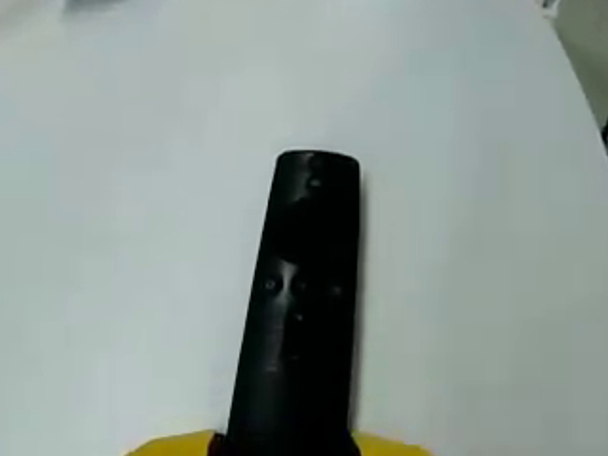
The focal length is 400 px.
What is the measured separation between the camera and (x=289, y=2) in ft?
0.951

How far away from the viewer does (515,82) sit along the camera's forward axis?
243 mm

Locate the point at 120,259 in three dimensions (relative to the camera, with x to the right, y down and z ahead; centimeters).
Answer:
(-7.8, 1.3, 15.8)

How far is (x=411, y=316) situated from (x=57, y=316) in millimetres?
144

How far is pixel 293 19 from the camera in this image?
0.889 feet

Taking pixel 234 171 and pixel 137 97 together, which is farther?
pixel 137 97

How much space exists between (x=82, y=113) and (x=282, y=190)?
15.4 centimetres

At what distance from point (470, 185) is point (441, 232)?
1.40 inches

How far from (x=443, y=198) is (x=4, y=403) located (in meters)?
0.215

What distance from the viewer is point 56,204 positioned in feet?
0.568

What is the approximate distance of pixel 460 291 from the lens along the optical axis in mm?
155

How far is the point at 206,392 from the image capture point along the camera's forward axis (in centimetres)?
13.0

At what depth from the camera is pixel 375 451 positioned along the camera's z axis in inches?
3.61

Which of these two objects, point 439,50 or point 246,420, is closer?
point 246,420

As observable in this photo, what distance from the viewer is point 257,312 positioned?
12.3 cm

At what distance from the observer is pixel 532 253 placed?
0.166m

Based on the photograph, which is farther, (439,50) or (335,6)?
(335,6)

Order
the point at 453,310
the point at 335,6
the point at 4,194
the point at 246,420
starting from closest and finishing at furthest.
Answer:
the point at 246,420 → the point at 453,310 → the point at 4,194 → the point at 335,6

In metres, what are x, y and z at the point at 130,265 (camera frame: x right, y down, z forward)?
(-0.073, 0.015, 0.157)

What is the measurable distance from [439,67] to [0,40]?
405 mm

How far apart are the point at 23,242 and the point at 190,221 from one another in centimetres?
8.8

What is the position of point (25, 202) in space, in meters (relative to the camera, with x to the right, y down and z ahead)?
(-0.145, -0.014, 0.174)

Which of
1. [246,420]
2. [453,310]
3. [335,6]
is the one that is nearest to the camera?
[246,420]
